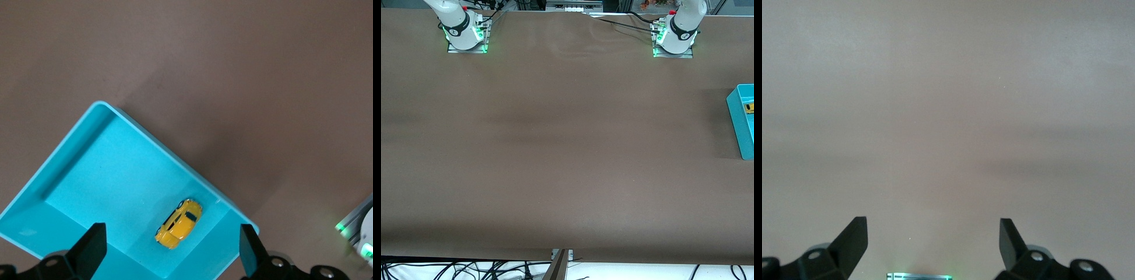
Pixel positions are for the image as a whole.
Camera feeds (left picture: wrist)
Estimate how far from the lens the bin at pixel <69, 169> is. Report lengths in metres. The distance between the lens and the bin at pixel <69, 169> is 0.393 m.
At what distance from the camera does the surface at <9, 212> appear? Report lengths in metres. In this image, the depth of the surface at <9, 212> is roughly 0.305 m.
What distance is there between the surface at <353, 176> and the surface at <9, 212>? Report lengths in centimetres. The 3D distance between the surface at <353, 176> and the surface at <9, 212> comes to 62.0 cm.
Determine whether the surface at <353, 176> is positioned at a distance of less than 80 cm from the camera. yes
